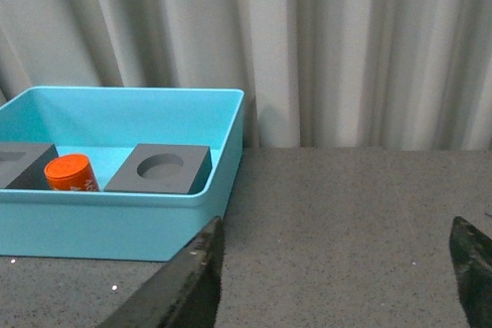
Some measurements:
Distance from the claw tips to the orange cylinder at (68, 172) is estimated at 42.2 centimetres.
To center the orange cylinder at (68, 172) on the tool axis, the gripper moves 25.8 centimetres left and 18.2 centimetres down.
